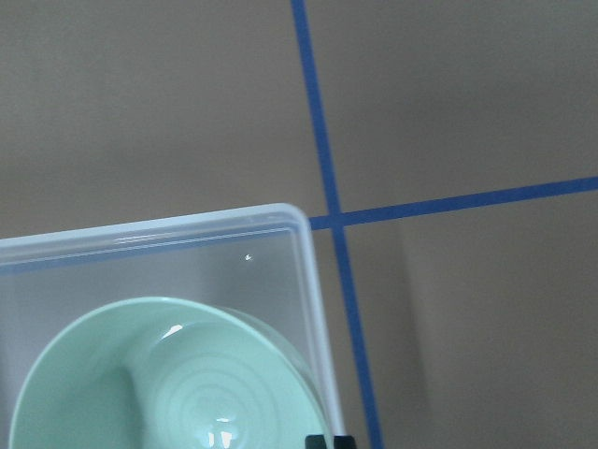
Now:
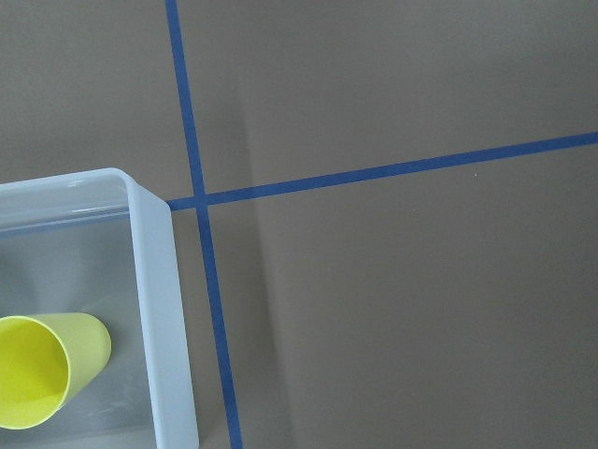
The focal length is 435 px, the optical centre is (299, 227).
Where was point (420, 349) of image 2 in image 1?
out of view
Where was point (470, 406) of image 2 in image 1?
out of view
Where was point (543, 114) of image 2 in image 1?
out of view
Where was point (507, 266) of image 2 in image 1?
out of view
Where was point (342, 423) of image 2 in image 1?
out of view
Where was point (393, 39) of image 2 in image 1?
out of view
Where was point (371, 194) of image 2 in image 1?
out of view
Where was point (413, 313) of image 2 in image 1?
out of view
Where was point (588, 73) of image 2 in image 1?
out of view
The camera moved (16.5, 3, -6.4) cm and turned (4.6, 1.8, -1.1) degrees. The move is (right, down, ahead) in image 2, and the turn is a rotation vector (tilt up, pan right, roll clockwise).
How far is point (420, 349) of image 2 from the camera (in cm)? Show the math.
Same point in image 1: out of view, so can't triangulate
Estimated depth ≈ 37.1 cm
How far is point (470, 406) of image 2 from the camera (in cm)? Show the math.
Same point in image 1: out of view, so can't triangulate
Estimated depth ≈ 36.8 cm
